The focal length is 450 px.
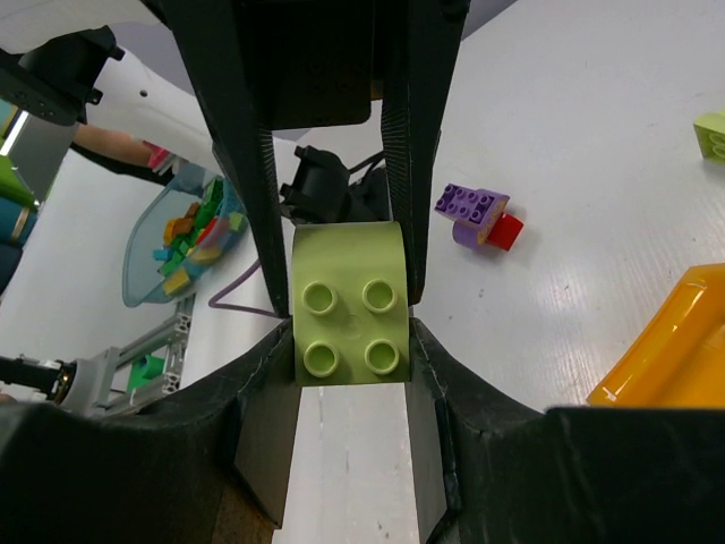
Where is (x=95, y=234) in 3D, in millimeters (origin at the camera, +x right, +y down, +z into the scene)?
(-971, -125, 1554)

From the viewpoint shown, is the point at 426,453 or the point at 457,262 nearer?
the point at 426,453

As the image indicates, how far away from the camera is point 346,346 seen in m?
0.12

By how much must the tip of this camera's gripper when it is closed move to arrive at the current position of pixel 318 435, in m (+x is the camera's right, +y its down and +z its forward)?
(-0.056, 0.176, 0.371)

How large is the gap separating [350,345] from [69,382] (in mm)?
998

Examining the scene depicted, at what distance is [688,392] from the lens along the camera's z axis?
0.30m

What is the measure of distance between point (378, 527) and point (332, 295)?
37.4 centimetres

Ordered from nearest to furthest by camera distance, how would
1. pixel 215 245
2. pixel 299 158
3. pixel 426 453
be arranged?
1. pixel 426 453
2. pixel 299 158
3. pixel 215 245

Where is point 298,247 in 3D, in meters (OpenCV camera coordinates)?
(-0.021, -0.006, 0.128)

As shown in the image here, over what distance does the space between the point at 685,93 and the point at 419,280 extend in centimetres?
39.0

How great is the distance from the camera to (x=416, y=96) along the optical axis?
0.12 meters

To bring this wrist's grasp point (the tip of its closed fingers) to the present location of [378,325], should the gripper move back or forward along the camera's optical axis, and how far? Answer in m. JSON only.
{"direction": "back", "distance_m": 0.025}

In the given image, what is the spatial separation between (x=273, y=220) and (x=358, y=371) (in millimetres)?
50

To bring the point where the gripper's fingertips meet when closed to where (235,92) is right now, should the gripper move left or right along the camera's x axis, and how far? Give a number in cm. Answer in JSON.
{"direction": "left", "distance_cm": 2.9}

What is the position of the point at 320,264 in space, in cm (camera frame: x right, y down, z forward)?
(-1.4, -0.1, 12.5)

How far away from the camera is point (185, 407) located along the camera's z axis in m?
0.07

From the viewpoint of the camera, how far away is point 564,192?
424 millimetres

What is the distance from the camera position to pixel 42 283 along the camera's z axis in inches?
66.90

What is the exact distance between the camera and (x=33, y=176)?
738 millimetres

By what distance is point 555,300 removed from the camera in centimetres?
38.9

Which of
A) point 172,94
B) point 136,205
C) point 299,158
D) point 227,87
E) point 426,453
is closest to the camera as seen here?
point 426,453

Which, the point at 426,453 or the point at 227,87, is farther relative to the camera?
the point at 227,87

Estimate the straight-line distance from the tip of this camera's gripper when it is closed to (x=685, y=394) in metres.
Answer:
0.27

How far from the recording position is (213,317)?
809mm

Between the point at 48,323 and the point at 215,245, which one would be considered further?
the point at 48,323

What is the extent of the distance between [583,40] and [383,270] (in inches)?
19.23

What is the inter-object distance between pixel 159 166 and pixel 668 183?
4.529 feet
